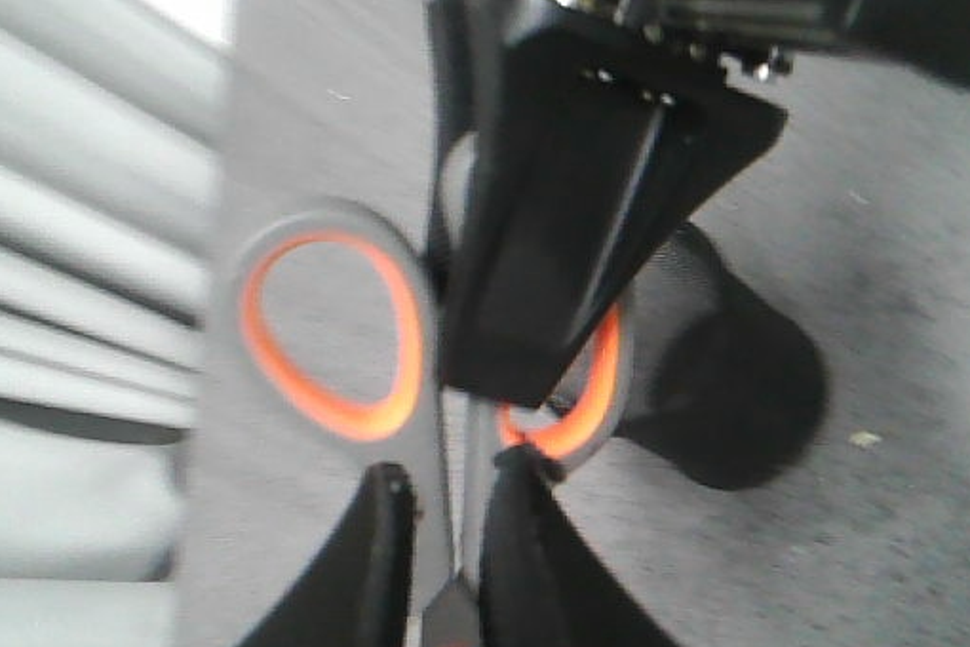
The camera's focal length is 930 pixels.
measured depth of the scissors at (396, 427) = 139 millimeters
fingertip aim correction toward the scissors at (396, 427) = left: 7 millimeters / up: 0 millimeters
